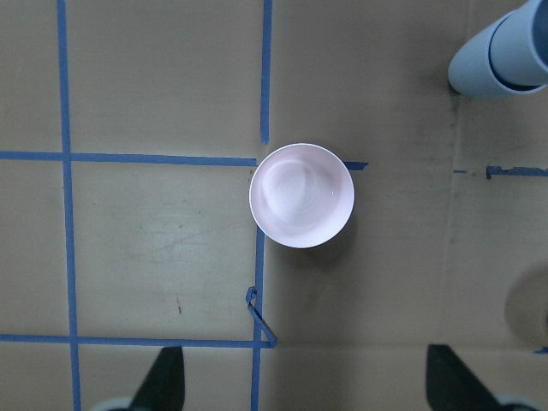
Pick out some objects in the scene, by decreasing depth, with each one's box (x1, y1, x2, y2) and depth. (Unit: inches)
white bowl: [249, 143, 354, 248]; 19.3 in
light blue cup: [448, 13, 542, 98]; 16.2 in
light blue cup: [491, 0, 548, 86]; 13.1 in

